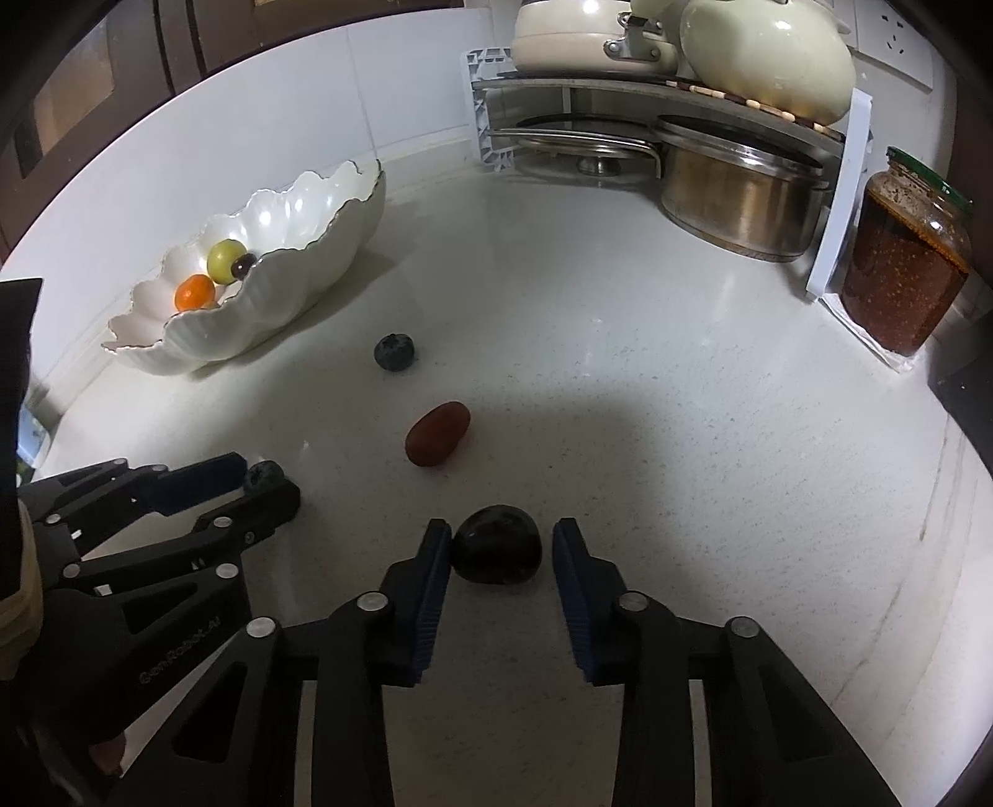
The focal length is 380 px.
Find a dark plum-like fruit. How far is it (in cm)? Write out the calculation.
Location: (495, 545)
Edge pixels: (496, 504), (496, 584)
Apparent size = 584 - 504 = 80 px
True size: about 2.6 cm
Depth = focal length * true size / apparent size = 380 * 2.6 / 80 = 12.3 cm
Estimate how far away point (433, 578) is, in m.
0.091
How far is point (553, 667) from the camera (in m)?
0.108
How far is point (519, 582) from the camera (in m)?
0.120
